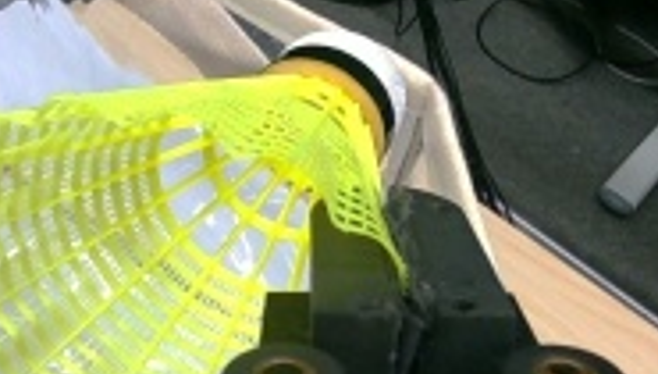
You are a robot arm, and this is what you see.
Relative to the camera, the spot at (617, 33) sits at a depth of 1.7 metres.
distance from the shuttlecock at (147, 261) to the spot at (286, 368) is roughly 0.1 metres
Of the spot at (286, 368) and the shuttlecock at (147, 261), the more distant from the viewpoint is the shuttlecock at (147, 261).
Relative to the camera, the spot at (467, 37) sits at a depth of 1.6 metres.
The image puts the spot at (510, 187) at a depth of 1.4 metres.
